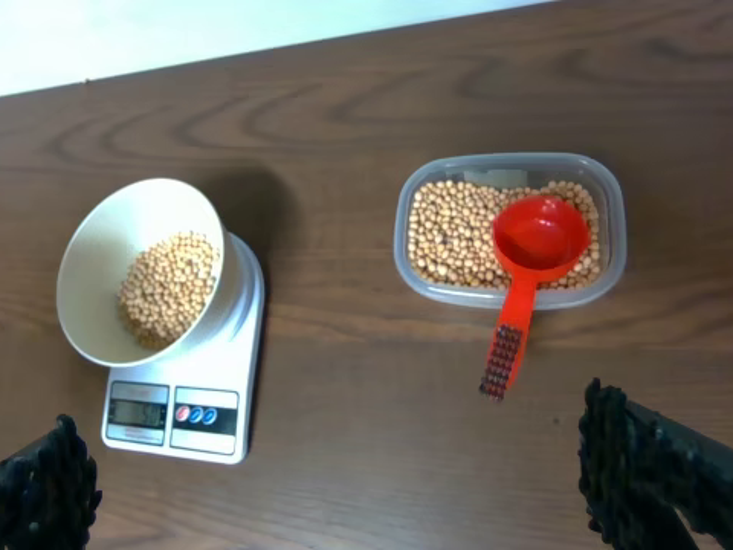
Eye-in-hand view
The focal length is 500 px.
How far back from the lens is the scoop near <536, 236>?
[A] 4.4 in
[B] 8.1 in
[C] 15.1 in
C

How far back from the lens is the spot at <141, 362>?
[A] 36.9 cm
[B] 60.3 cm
A

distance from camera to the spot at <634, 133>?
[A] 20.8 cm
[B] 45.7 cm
B

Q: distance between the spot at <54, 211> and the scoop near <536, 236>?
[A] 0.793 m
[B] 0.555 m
B

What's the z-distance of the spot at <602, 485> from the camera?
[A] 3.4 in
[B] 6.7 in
A

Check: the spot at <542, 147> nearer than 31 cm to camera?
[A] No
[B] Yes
A

